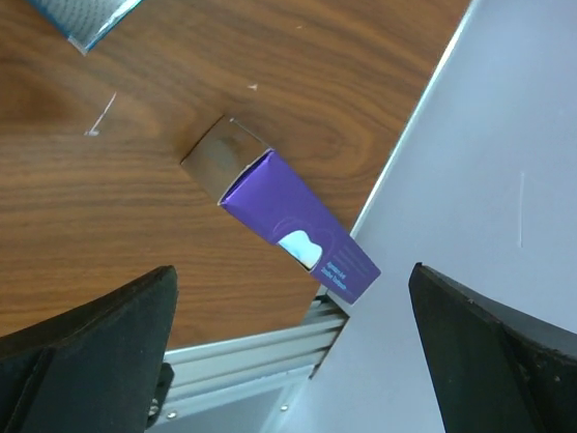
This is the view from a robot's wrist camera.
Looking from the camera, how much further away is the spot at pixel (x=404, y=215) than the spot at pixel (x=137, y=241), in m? 0.142
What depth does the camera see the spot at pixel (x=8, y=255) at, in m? 0.208
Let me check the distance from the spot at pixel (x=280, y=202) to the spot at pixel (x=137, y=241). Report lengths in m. 0.092
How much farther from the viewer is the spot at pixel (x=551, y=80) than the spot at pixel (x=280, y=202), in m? 0.074
